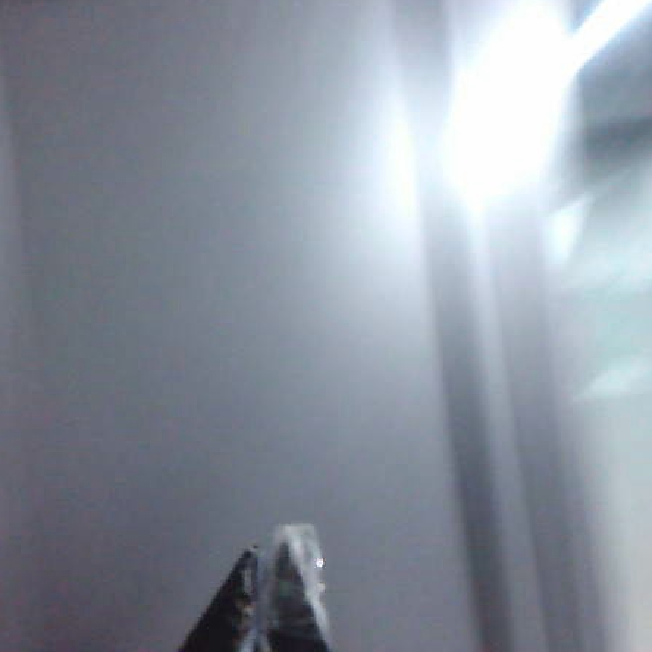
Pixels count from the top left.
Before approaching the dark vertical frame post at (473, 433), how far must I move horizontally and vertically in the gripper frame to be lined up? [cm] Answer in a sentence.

Go 7.2cm to the right and 14.1cm down.

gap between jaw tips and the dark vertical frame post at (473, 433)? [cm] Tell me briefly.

Around 23.9cm, I'd say.

